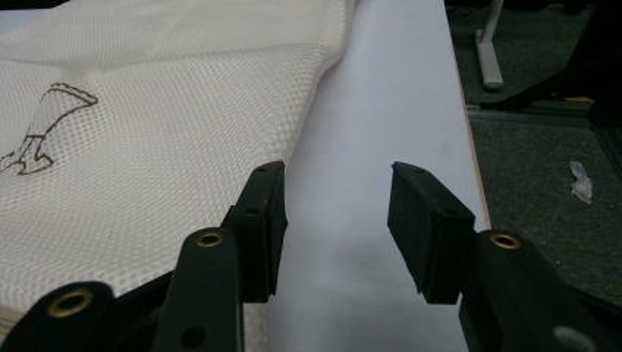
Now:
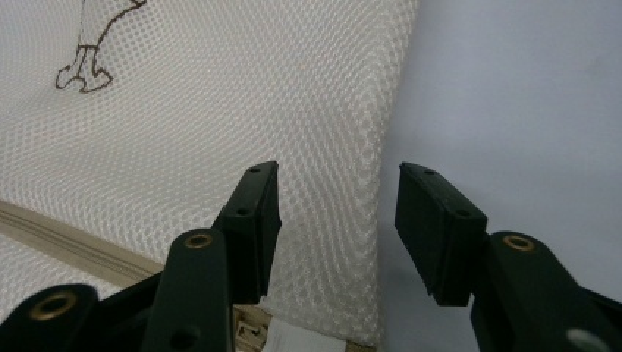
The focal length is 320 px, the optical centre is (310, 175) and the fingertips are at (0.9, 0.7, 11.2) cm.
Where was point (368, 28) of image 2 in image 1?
[264, 116]
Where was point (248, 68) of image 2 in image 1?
[175, 150]
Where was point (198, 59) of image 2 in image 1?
[135, 145]
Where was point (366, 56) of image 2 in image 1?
[259, 135]
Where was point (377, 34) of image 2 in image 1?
[269, 120]
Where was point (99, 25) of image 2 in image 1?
[49, 119]
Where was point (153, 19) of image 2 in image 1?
[101, 115]
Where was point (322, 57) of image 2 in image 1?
[231, 139]
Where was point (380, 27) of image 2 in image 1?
[271, 115]
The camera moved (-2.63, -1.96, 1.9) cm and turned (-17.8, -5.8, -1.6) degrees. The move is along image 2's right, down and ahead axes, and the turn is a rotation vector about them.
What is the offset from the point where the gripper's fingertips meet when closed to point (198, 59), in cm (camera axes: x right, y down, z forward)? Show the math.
Same point in image 1: (135, 145)
Lens distortion: small
Without the rotation = (135, 145) rotated by (17.8, 5.8, 1.6) degrees = (165, 38)
Parallax in x = 165 - 198 = -33 px
Pixels from centre = 165 - 310 = -145 px
Depth = (focal length · move right - pixels from centre · move ahead) / parallax = (320 · (-2.63) - (-145) · 1.9) / (-33) = (-841.6 - (-275.5)) / (-33) = -566.1 / (-33) = 17.2 cm
Right of the camera = (x - centre x) · depth / focal length = (198 - 310) · 17.2 / 320 = -6.0 cm
Down from the camera = (y - centre y) · depth / focal length = (59 - 175) · 17.2 / 320 = -6.2 cm
From the fingertips = (right, down, depth) - fingertips = (-6.0, -6.2, 17.2) - (0.9, 0.7, 11.2) = (-6.9, -6.9, 6.0) cm
Would the fingertips close on that exact spot? no
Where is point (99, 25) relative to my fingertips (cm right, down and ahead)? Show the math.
Same point in image 1: (49, 119)
Lens distortion: small
Without the rotation = (49, 119) rotated by (17.8, 5.8, 1.6) degrees = (78, 8)
Parallax in x = 78 - 99 = -21 px
Pixels from centre = 78 - 310 = -232 px
Depth = (focal length · move right - pixels from centre · move ahead) / parallax = (320 · (-2.63) - (-232) · 1.9) / (-21) = (-841.6 - (-440.8)) / (-21) = -400.8 / (-21) = 19.1 cm
Right of the camera ≈ -12.8 cm
Down from the camera ≈ -9.1 cm
From the fingertips = (right, down, depth) - fingertips = (-12.8, -9.1, 19.1) - (0.9, 0.7, 11.2) = (-13.7, -9.8, 7.9) cm
Would the fingertips close on that exact spot? no
